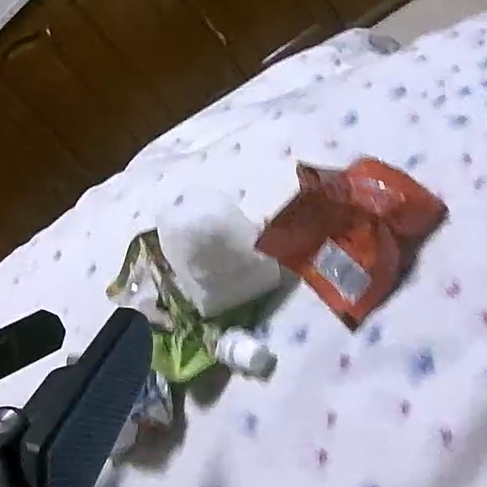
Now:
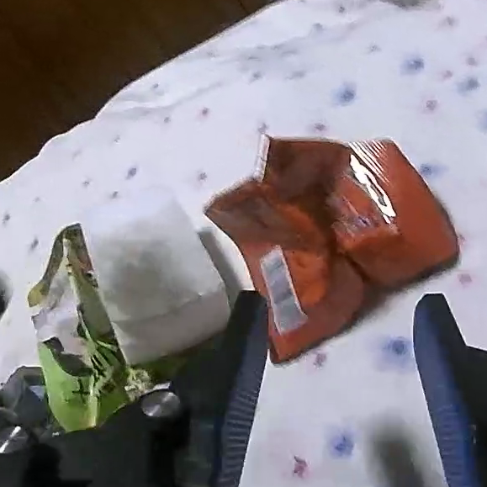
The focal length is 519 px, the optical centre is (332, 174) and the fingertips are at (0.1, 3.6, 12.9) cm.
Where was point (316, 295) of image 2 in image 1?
[372, 257]
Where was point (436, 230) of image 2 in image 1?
[429, 198]
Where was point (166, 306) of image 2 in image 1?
[236, 262]
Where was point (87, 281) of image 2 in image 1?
[161, 269]
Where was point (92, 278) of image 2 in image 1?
[164, 267]
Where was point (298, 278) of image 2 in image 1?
[353, 250]
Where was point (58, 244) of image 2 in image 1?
[134, 246]
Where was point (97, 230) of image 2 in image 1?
[174, 223]
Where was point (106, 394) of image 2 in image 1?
[187, 344]
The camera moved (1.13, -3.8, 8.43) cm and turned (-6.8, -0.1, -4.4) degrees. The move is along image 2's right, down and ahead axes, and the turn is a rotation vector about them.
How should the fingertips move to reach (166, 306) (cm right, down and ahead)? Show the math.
Match in image 1: (236, 262)
Lens distortion: noticeable, but triangulation still works here
With the camera's turn undone = (236, 262) rotated by (6.8, 0.1, 4.4) degrees = (234, 192)
Shift in y = 192 - 306 = -114 px
Pixels from centre = 192 - 174 = 18 px
Depth = (focal length * move down - pixels from centre * move ahead) / shift = (519 * (-3.8) - 18 * 8.43) / (-114) = (-1972.2 - 151.74) / (-114) = -2123.94 / (-114) = 18.6 cm
Right of the camera ~ -6.3 cm
Down from the camera ~ 5.0 cm
From the fingertips = (right, down, depth) - fingertips = (-6.3, 5.0, 18.6) - (0.1, 3.6, 12.9) = (-6.4, 1.4, 5.7) cm
Between the fingers? no
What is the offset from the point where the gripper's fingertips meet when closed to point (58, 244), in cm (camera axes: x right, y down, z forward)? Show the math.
Match in image 1: (134, 246)
Lens distortion: too large to triangulate
Depth ~ 24.7 cm
Right of the camera ~ -14.6 cm
Down from the camera ~ 3.7 cm
From the fingertips = (right, down, depth) - fingertips = (-14.6, 3.7, 24.7) - (0.1, 3.6, 12.9) = (-14.7, 0.1, 11.8) cm
Between the fingers? no
